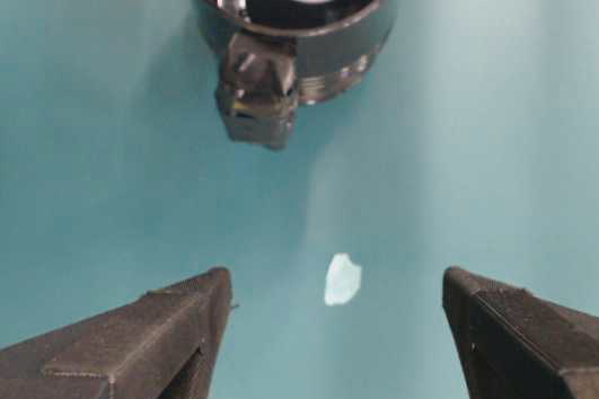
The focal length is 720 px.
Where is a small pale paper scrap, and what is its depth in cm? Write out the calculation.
Position in the image: (342, 278)
Edges: (343, 253), (343, 304)
Apparent size = 304 − 253 = 51 px
Actual size ≈ 1.9 cm
Distance from the camera = focal length × actual size ÷ apparent size = 720 × 1.9 ÷ 51 = 26.8 cm
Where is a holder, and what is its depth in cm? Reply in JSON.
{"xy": [305, 50], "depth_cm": 21.3}
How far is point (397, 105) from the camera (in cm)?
26.9
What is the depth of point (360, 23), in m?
0.212
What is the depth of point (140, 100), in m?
0.264
